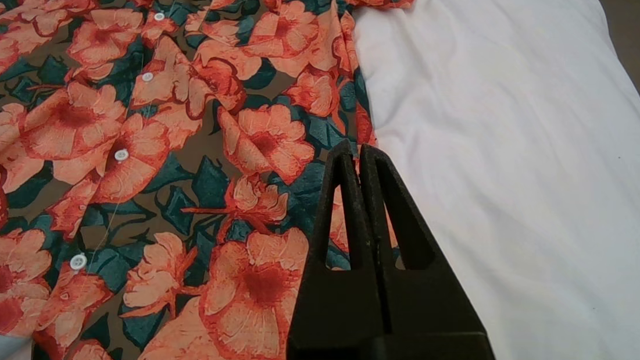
The depth of the surface at (x=364, y=107) is 359 mm.
From the surface at (x=442, y=130) to the surface at (x=147, y=138) it is 284 mm.
The surface at (x=442, y=130) has a depth from the camera of 346 mm.
The surface at (x=90, y=263) lies at a distance from the surface at (x=3, y=80) of about 278 mm.
The segment joining the surface at (x=465, y=114) and the surface at (x=232, y=239) has a length of 241 mm.
The surface at (x=232, y=239) sits 305 mm from the camera.
